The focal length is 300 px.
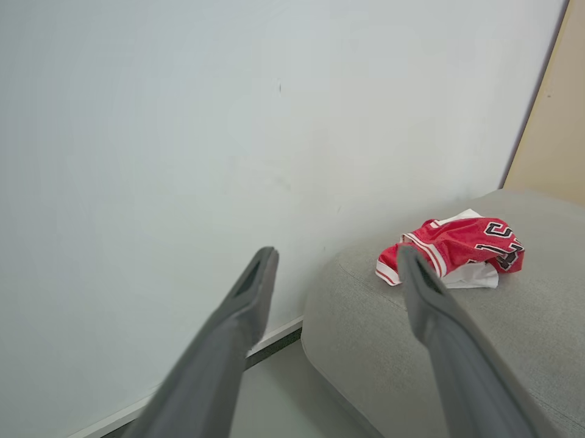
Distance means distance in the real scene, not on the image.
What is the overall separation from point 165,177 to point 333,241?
0.42 m

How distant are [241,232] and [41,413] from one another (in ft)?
1.31

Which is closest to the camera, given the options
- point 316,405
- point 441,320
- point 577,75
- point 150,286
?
point 441,320

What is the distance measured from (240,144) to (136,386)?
0.46m

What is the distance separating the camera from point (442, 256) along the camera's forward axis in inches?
16.49

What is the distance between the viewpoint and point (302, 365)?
70.5 centimetres

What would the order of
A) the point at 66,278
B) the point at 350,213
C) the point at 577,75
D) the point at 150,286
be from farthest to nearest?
the point at 577,75
the point at 350,213
the point at 150,286
the point at 66,278

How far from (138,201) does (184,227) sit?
0.257ft

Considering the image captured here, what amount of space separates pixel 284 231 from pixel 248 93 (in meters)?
0.27

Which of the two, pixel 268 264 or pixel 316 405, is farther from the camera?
pixel 316 405

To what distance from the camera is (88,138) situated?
0.37 metres

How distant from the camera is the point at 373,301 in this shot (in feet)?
1.52

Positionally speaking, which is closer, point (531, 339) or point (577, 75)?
point (531, 339)

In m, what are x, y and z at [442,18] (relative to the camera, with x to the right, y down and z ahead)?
(0.349, -0.472, 0.664)

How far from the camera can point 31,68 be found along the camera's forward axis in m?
0.32

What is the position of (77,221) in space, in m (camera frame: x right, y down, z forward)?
(-0.264, 0.003, 0.394)

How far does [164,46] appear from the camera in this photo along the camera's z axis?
1.251 ft

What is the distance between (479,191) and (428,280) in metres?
1.44

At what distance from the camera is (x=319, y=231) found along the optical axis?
68.7 centimetres

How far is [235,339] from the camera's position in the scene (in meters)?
0.07

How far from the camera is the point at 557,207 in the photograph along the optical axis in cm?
74.7

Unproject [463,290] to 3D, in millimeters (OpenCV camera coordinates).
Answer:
(268, 113, 434)

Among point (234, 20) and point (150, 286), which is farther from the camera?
point (150, 286)
